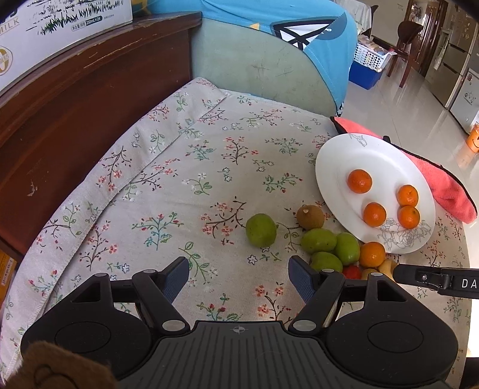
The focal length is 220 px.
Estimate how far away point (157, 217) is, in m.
0.239
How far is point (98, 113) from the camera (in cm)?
21.9
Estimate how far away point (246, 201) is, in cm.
25.7
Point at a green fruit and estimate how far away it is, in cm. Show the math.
Location: (260, 226)
Edge pixels: (261, 213), (261, 247)
Size in the image = 247 − 213 = 34 px
True size ≈ 3.3 cm
Depth = focal length × true size ÷ size in the image = 220 × 3.3 ÷ 34 = 21.4 cm
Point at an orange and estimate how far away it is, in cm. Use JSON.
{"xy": [359, 181], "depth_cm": 25.6}
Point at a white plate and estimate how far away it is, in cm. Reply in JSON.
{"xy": [345, 153], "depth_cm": 30.5}
